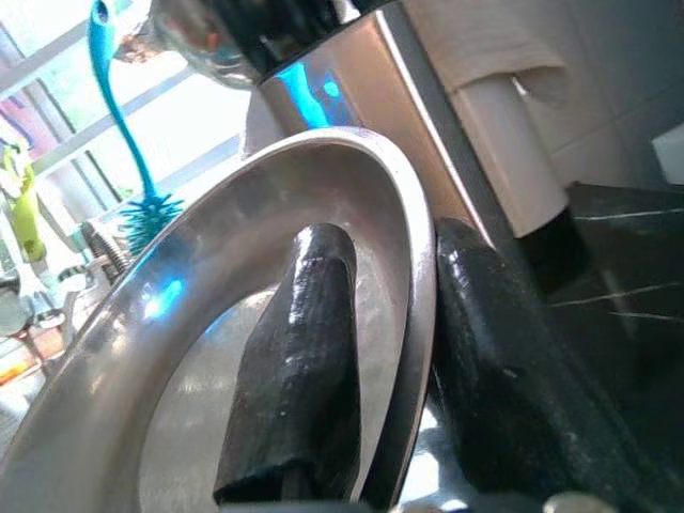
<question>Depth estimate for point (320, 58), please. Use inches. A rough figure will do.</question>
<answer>10 inches</answer>
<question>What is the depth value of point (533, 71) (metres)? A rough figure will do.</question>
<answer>0.34 metres</answer>
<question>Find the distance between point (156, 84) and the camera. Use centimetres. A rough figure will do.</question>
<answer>48 centimetres</answer>
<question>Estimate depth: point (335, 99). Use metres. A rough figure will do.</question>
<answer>0.26 metres</answer>
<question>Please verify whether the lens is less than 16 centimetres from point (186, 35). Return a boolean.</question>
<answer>False</answer>
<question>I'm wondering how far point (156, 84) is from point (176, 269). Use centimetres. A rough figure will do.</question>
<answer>35 centimetres</answer>
